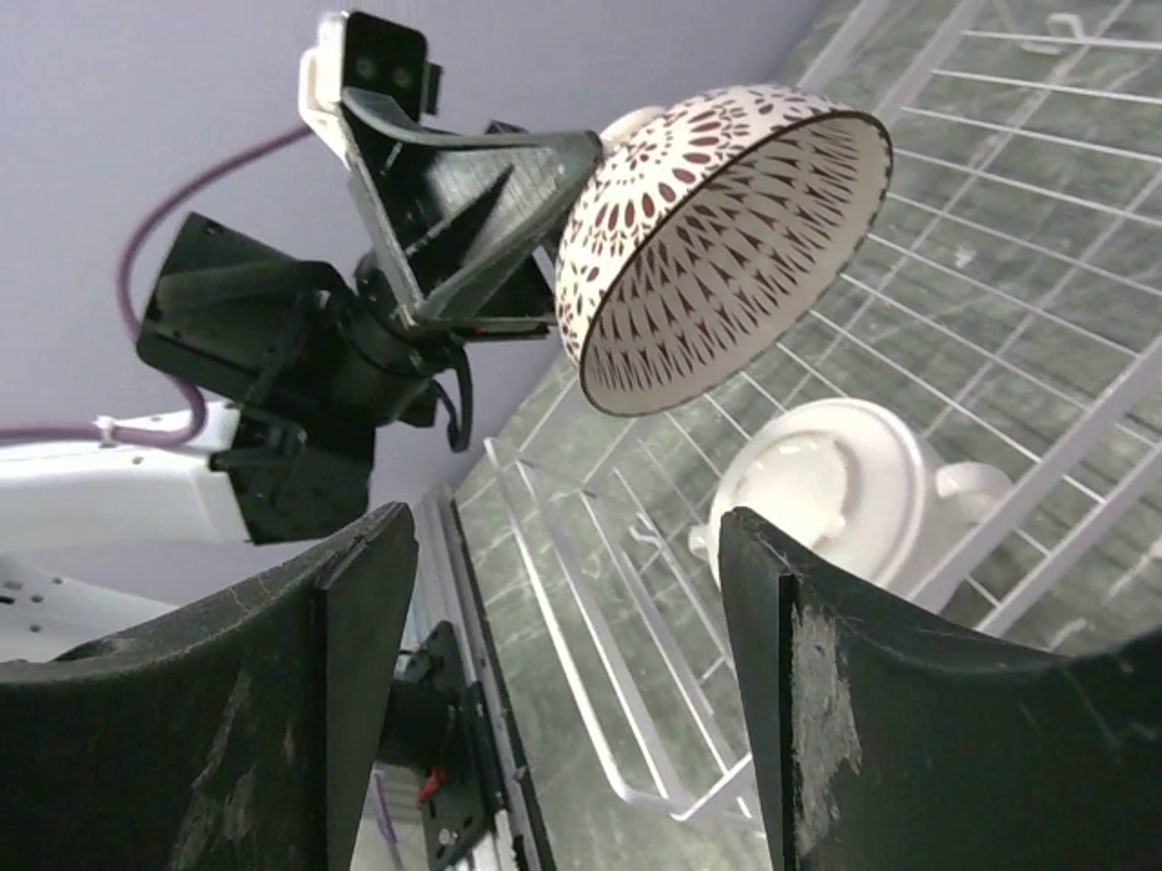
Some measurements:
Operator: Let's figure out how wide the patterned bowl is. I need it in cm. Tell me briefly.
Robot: That'd be about 9.1 cm.
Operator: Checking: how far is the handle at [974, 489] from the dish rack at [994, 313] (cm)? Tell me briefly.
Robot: About 16.2 cm apart.
